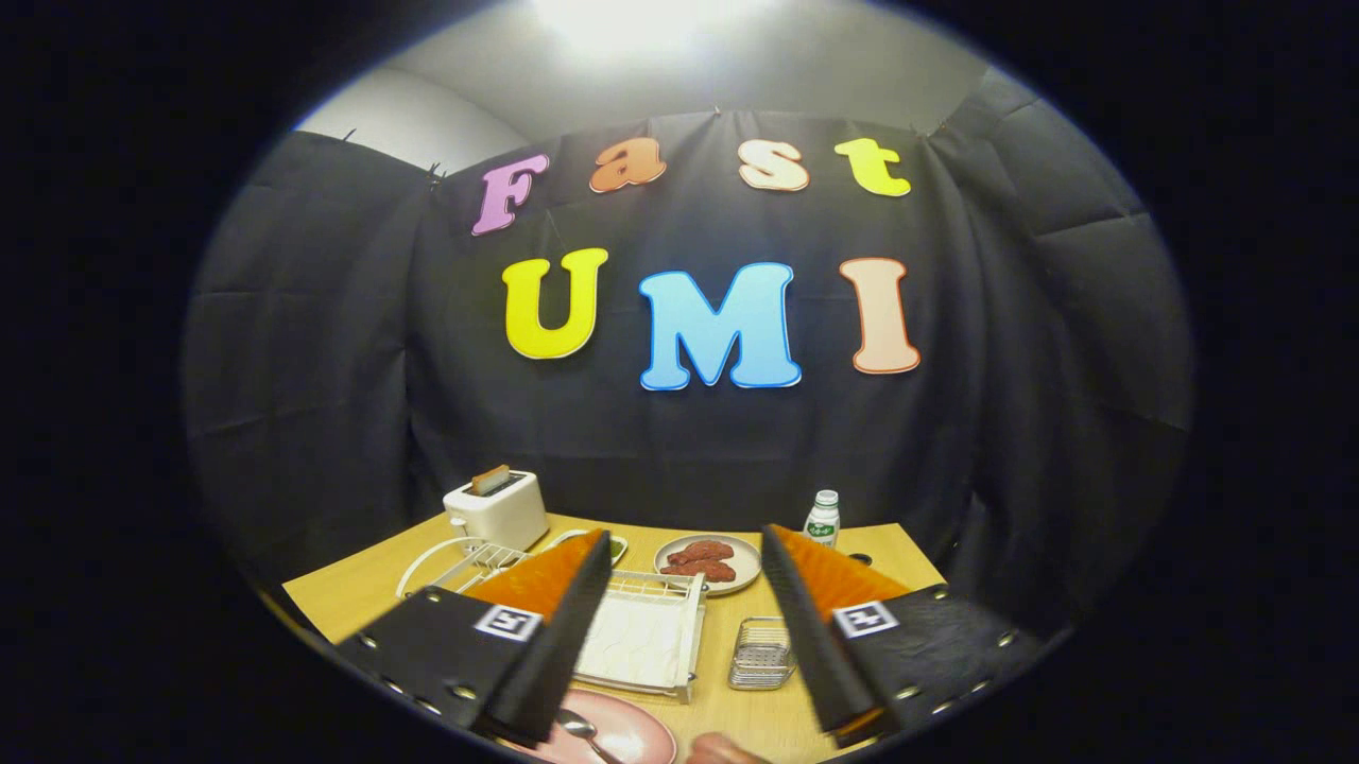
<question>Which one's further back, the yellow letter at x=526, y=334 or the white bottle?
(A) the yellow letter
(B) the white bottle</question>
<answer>A</answer>
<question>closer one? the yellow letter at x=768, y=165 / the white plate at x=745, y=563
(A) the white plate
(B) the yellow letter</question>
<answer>A</answer>
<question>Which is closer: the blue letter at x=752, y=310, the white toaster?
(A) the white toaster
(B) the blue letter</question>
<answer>A</answer>
